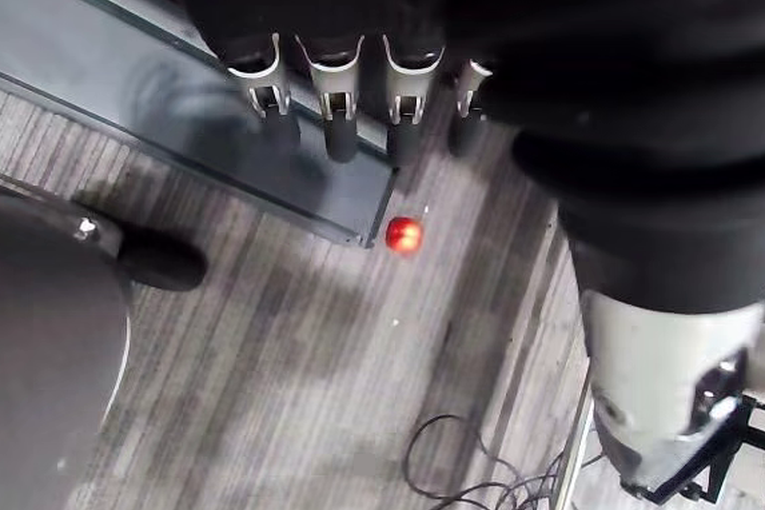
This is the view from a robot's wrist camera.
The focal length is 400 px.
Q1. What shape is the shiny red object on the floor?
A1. Round, like a ball.

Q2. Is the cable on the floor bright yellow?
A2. No, it's black.

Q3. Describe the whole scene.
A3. The camera looks down past dark robotic fingers at a floor with a streaky grey pattern. A small shiny red object sits near the corner of a flat grey surface. A black and white mechanical part fills much of the right side, and a tangle of dark cable lies near the bottom.

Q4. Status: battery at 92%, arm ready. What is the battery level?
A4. The battery is at 92%.

Q5. Is the small red ball at pixel [403, 235]'s width under 12 centimeters? (yes/no)
A5. Yes.

